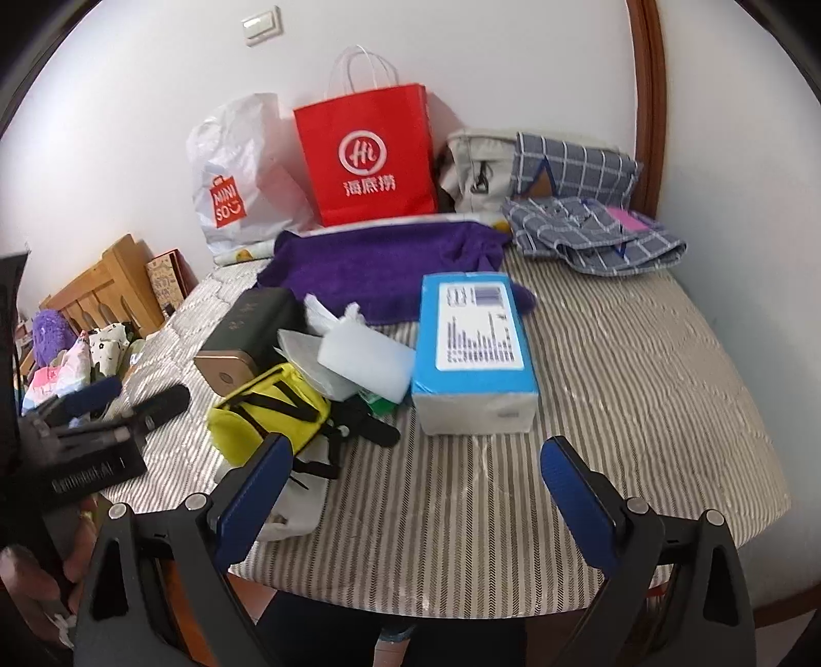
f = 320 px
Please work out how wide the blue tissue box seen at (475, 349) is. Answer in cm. 9.0 centimeters
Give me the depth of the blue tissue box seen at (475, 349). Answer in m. 0.239 meters
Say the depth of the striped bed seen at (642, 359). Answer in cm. 28.4 centimeters
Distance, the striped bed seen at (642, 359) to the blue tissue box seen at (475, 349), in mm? 208 millimeters
